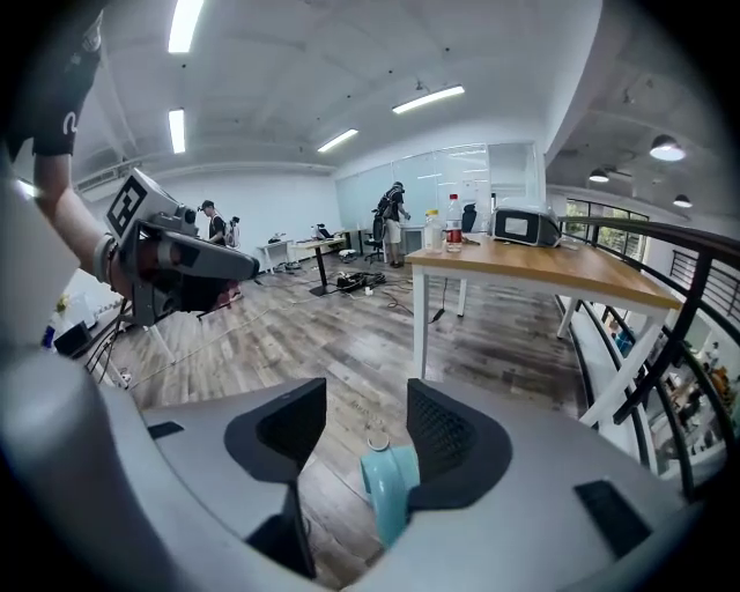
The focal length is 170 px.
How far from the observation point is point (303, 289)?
2.816m

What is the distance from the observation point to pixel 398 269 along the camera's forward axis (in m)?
3.227

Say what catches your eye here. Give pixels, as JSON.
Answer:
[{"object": "teal handle", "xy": [387, 491]}]

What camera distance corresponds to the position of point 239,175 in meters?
3.294

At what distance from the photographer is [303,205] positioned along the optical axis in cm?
469.7

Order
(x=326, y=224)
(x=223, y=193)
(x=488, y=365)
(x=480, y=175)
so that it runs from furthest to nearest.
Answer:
(x=326, y=224) → (x=223, y=193) → (x=480, y=175) → (x=488, y=365)

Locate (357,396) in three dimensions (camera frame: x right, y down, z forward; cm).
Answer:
(-6.0, 59.9, 95.1)

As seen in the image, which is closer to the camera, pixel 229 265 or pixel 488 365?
pixel 229 265

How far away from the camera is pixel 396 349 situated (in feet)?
4.216

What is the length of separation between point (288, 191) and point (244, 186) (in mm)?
1217

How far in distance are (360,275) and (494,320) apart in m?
1.865

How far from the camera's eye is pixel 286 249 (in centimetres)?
465.3

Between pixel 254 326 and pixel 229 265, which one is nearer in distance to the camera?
pixel 229 265

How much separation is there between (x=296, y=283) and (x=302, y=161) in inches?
145.54

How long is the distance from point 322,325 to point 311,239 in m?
1.279

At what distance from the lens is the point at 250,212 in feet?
12.197

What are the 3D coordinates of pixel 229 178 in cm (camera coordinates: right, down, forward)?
(-338.4, -284.3, 314.5)

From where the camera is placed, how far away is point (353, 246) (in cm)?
538.9
